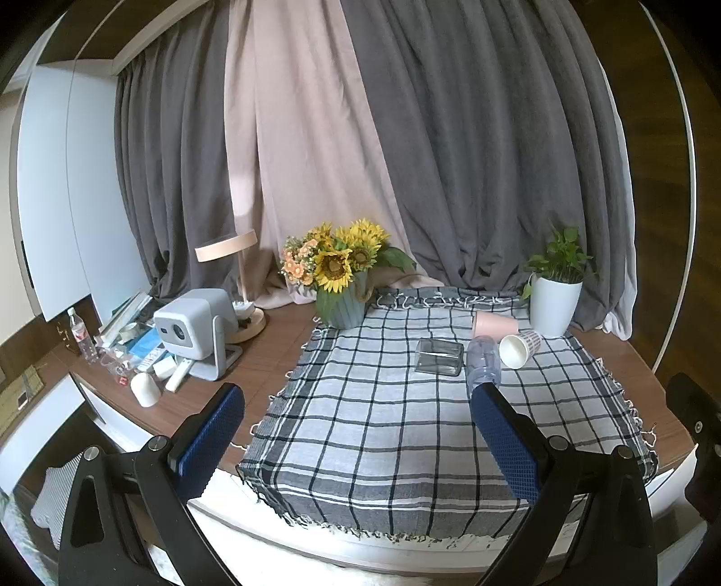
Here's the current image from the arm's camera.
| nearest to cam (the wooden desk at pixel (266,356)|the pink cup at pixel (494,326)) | the pink cup |
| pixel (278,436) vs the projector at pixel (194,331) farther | the projector at pixel (194,331) |
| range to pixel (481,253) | 0.719 m |
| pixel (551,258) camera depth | 0.524 m |
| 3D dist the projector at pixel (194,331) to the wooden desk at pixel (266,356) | 0.205 m |
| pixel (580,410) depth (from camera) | 0.360 m |
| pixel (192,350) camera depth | 0.520 m |
